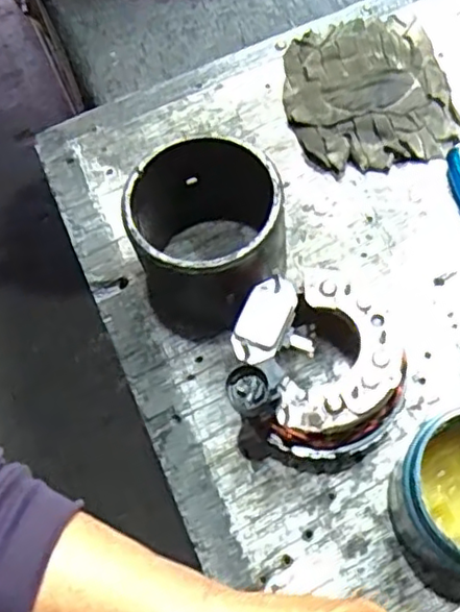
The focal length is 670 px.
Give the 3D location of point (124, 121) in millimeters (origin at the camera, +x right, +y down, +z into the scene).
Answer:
(-101, -176, 632)

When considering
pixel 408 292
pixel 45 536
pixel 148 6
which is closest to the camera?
pixel 45 536

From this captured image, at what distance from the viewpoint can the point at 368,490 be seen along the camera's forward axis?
480 mm

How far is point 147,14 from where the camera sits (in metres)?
0.698

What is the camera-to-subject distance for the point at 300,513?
0.480 meters

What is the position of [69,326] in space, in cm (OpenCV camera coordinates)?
(-34.2, 4.1, 147.6)

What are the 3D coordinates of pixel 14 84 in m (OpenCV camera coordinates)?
(-0.564, -0.579, 1.736)

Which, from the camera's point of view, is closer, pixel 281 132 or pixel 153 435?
pixel 153 435

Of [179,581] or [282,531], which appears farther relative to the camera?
[282,531]

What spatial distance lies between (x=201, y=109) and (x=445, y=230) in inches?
9.98

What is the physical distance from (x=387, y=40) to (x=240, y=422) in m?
0.389

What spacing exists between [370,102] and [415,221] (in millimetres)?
121

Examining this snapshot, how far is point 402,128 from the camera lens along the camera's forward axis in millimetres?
577

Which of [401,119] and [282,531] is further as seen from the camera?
[401,119]

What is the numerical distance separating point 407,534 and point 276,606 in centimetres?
13.6

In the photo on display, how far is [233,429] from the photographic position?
19.97 inches

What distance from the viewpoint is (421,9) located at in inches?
25.35

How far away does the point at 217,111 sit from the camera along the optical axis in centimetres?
62.1

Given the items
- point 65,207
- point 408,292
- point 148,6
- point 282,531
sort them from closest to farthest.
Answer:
1. point 282,531
2. point 408,292
3. point 65,207
4. point 148,6

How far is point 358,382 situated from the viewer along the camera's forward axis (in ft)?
1.384

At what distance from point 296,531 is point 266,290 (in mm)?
167

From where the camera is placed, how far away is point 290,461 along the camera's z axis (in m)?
0.492

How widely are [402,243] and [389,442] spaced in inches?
6.48
